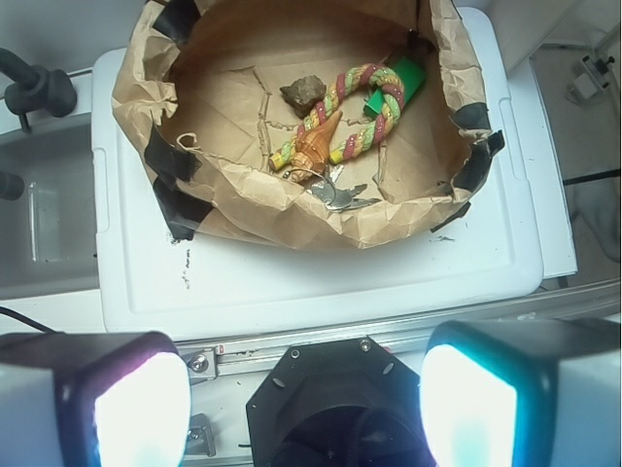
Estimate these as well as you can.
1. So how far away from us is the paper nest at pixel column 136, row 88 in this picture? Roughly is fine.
around 20 centimeters
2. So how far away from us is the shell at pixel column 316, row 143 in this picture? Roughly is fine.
around 28 centimeters
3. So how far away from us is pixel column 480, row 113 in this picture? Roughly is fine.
around 19 centimeters
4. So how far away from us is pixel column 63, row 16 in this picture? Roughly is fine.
around 28 centimeters
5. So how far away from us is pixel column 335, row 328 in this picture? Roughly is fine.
around 29 centimeters
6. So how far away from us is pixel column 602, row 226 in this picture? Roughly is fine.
around 61 centimeters
